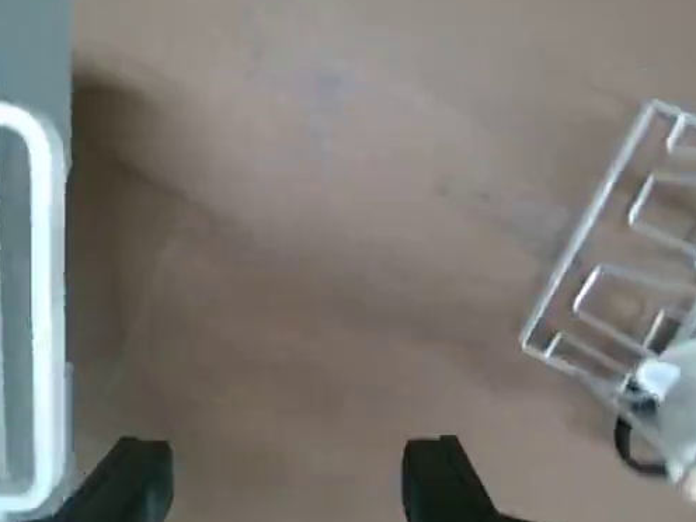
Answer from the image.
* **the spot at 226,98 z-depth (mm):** 438
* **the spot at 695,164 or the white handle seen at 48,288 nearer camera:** white handle seen at 48,288
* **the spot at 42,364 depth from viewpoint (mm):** 209
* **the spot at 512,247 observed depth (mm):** 471
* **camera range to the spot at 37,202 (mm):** 198
